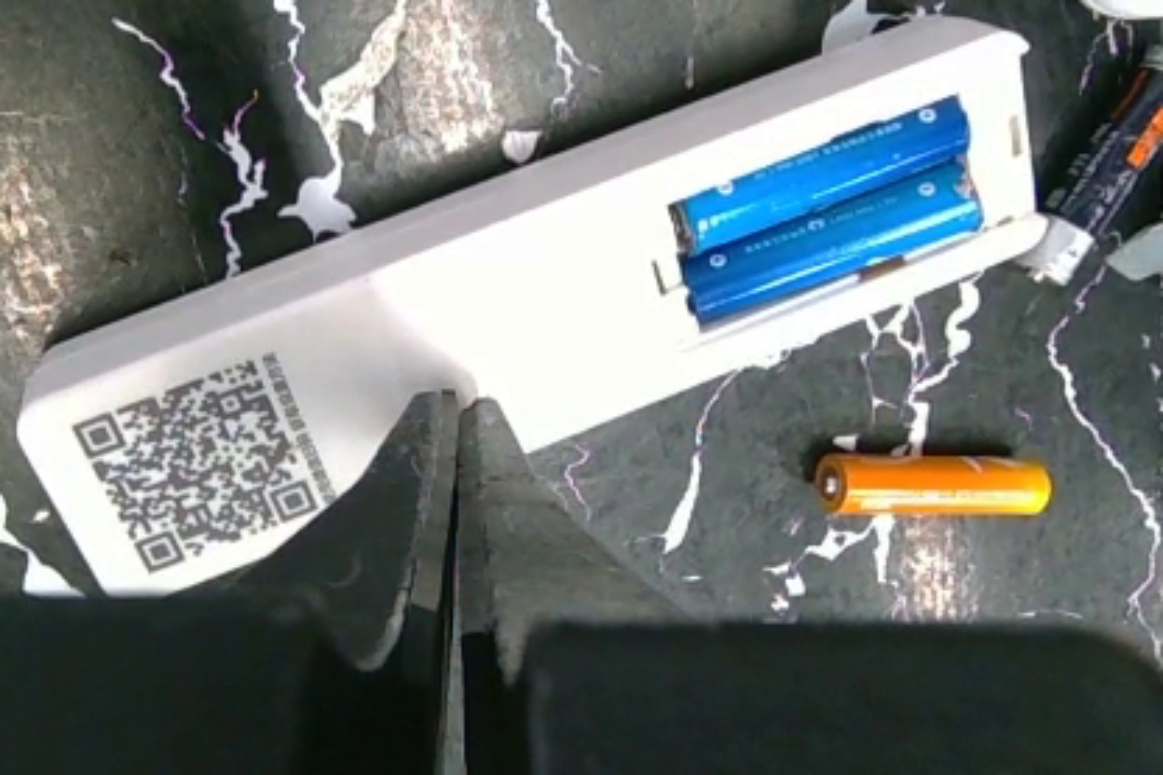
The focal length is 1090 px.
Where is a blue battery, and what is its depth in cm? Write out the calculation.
Position in the image: (926, 138)
Edge pixels: (676, 232), (965, 120)
Apparent span = √((965 - 676)² + (232 - 120)²) = 310 px
Real span ≈ 4.5 cm
Distance from the camera = focal length · real span / apparent span = 1090 · 4.5 / 310 = 15.8 cm
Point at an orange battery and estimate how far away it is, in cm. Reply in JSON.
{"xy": [859, 482], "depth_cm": 18.8}
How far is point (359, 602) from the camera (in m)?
0.077
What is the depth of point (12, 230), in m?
0.152
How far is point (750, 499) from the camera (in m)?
0.193
